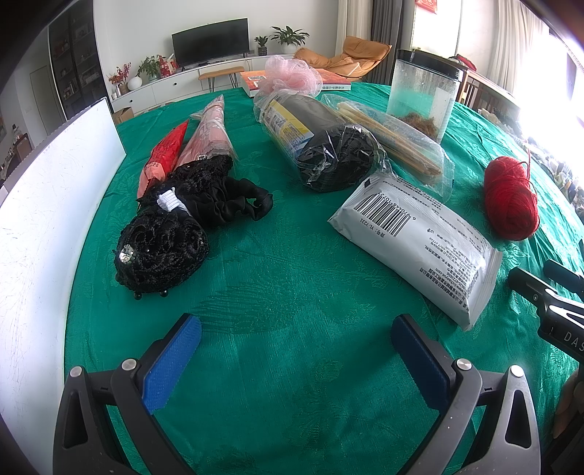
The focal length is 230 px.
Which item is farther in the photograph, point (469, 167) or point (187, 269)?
point (469, 167)

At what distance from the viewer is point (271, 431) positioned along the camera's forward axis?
0.257 feet

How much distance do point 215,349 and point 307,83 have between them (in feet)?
0.937

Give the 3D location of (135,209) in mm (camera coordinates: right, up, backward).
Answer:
(-143, 37, -162)

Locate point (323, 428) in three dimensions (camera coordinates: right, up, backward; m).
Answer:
(0.013, -0.081, -0.079)

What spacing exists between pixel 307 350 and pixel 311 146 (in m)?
0.117

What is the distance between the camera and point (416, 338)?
0.081 meters

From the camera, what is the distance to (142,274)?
9.2cm

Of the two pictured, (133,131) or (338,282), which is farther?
(133,131)

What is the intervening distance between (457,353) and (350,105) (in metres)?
0.213

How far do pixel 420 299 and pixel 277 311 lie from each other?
8.3 cm

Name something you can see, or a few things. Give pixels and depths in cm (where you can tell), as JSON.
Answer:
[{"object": "pink mesh pouf", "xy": [292, 77]}, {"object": "black ruffled scrunchie", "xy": [234, 205], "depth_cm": 13.1}, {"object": "black lace hair net", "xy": [161, 252]}, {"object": "white sealed packet", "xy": [416, 241], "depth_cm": 11.7}, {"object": "white board", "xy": [47, 205]}]

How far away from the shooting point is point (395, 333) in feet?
0.329

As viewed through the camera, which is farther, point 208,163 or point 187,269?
point 208,163

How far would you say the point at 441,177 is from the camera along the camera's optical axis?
139mm

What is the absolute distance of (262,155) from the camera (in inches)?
7.86

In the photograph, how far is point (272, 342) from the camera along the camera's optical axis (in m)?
0.105

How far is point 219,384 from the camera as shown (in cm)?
9.1
